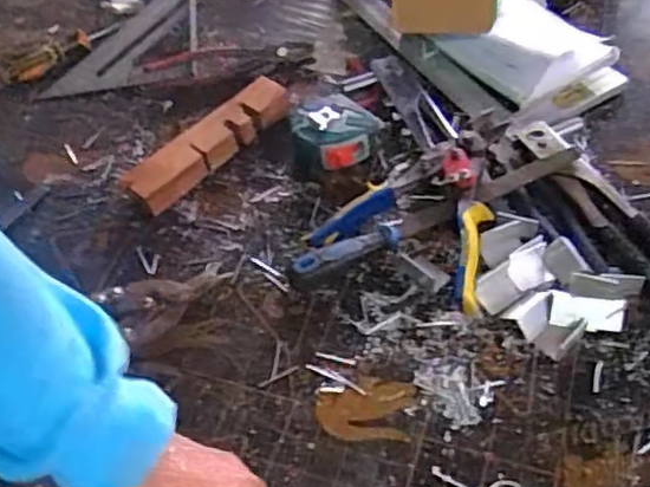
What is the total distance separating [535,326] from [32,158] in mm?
561

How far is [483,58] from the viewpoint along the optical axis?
0.796 metres

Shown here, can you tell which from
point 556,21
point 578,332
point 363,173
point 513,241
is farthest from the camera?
point 556,21

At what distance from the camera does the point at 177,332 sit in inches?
25.57

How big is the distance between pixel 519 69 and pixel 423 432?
0.421 meters

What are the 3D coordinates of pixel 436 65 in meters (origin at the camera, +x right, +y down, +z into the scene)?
(0.132, -0.211, 0.836)

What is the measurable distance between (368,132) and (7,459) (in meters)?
0.436

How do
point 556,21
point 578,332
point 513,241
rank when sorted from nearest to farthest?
point 578,332 < point 513,241 < point 556,21

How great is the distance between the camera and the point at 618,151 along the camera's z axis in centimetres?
72.9

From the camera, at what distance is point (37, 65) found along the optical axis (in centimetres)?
88.2

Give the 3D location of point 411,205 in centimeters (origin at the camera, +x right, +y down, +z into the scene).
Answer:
(8.6, -3.8, 70.2)

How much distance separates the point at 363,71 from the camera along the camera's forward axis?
817mm

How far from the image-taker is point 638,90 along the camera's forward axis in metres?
0.777

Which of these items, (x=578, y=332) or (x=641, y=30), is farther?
(x=641, y=30)

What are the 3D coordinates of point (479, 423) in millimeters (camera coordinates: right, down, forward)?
(122, 141, 567)

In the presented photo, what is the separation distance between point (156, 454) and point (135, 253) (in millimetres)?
288

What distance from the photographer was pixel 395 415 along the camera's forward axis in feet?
1.899

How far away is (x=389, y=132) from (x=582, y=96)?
0.215m

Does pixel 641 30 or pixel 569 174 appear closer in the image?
pixel 569 174

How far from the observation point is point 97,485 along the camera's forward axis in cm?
44.6

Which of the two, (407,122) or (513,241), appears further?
(407,122)

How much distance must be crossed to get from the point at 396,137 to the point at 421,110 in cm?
4.0

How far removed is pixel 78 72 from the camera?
2.844 feet
